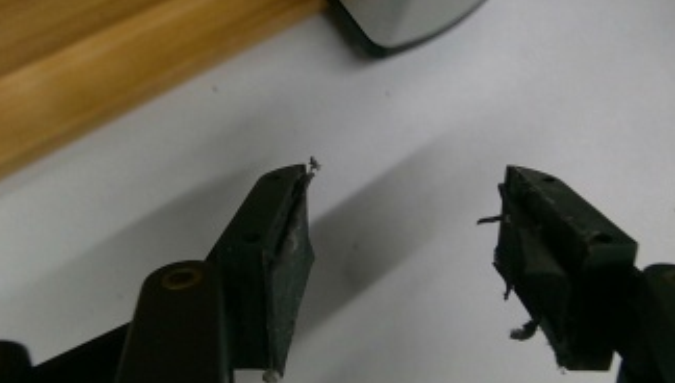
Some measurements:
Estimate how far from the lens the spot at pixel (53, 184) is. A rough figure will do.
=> 5 in.
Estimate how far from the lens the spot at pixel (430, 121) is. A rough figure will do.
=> 6 in.
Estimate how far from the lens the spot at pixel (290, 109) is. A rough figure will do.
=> 6 in.
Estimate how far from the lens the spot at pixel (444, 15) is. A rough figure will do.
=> 5 in.
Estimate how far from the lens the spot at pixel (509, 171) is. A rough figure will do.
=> 4 in.
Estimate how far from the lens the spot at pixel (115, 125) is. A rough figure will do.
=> 5 in.
